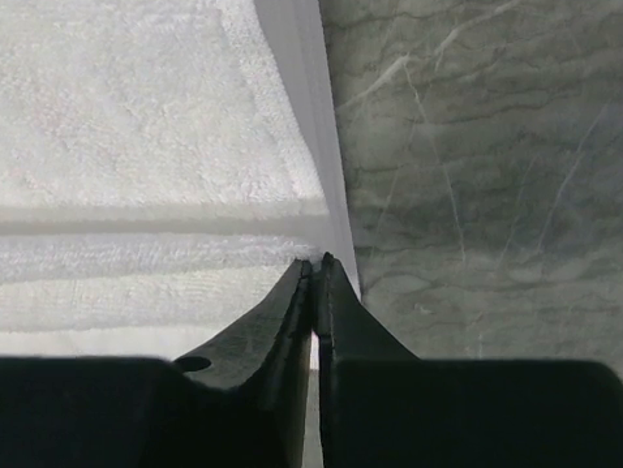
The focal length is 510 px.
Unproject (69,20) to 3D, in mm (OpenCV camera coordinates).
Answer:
(-67, -59, 142)

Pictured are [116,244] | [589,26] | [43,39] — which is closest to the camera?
[589,26]

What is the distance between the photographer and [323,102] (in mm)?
145

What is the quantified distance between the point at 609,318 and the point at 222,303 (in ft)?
0.440

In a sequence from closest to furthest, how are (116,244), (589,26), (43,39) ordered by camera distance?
(589,26), (43,39), (116,244)

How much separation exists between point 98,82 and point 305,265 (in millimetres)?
81

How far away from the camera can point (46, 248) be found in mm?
187

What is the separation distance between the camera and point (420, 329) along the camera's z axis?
0.603 ft

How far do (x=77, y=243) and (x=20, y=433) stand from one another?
6.50 inches

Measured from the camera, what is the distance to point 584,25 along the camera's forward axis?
124 millimetres

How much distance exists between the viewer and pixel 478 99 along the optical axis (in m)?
0.138

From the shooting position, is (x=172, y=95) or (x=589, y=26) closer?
(x=589, y=26)

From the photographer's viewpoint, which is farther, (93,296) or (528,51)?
(93,296)

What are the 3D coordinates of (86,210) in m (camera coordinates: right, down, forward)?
(-0.076, -0.008, 0.177)

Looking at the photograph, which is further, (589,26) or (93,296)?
(93,296)

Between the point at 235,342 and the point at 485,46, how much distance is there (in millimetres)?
99

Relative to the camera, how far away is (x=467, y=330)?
0.181 metres

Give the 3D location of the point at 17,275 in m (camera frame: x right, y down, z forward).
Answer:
(-0.109, 0.015, 0.196)

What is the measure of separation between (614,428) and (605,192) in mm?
136

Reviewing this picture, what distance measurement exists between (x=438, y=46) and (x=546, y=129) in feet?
0.128

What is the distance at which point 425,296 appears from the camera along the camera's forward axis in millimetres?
176

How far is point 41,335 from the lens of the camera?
210mm

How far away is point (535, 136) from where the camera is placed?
14.1 cm
